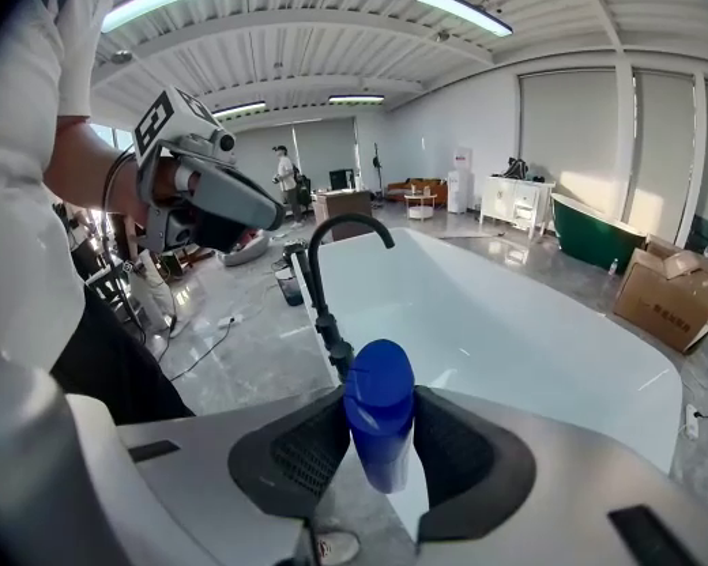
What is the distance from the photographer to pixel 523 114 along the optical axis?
2.108 m

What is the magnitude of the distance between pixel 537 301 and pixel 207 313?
250.6cm

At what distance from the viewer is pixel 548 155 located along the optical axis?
206.2cm

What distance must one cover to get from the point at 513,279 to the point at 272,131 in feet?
20.702

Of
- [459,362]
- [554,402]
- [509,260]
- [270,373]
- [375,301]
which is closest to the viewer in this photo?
[554,402]

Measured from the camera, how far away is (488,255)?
2.100m

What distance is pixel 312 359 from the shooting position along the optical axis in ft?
3.955

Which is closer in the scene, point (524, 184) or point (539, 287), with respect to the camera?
point (539, 287)

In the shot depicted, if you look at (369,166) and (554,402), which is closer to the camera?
(554,402)

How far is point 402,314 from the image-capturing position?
1.293 metres

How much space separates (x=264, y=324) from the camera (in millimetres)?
1589

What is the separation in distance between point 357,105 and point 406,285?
5952 millimetres

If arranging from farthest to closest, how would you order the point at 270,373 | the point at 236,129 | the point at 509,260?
the point at 236,129 → the point at 509,260 → the point at 270,373

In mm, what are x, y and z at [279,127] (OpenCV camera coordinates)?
(-2055, -4085, 4665)

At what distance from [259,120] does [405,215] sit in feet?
14.825

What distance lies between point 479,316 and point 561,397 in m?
0.478

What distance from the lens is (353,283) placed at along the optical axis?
129.4 cm

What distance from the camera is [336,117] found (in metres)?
4.821

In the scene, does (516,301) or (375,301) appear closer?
(516,301)

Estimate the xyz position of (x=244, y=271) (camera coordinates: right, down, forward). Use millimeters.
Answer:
(-1482, -158, 2675)

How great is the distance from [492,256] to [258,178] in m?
5.794

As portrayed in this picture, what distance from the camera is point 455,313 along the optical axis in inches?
38.73

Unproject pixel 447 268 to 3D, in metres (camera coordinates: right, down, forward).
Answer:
(0.484, -0.077, 1.005)
